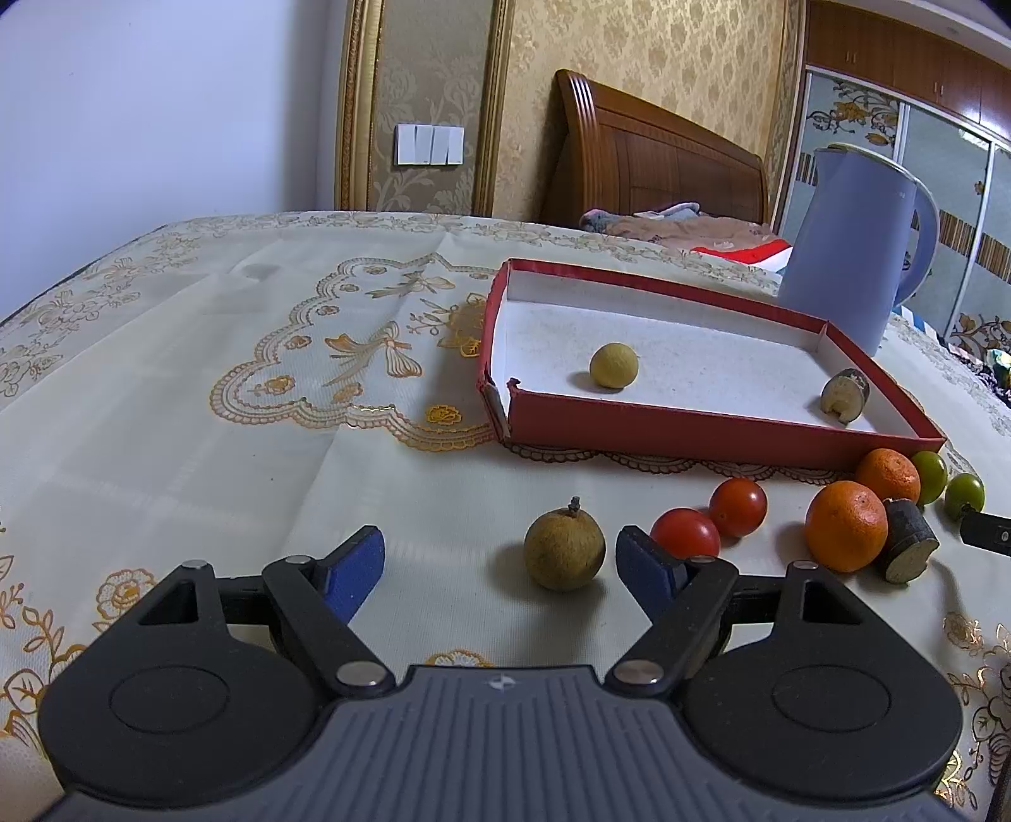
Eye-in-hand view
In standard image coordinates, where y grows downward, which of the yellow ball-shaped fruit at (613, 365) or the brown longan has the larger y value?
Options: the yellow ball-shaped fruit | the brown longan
the brown longan
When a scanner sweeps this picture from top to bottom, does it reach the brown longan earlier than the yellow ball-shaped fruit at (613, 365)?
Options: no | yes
no
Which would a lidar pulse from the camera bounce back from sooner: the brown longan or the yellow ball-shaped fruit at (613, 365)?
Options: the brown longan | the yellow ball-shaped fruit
the brown longan
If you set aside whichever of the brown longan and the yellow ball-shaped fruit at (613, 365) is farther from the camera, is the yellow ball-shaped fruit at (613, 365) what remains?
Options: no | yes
no
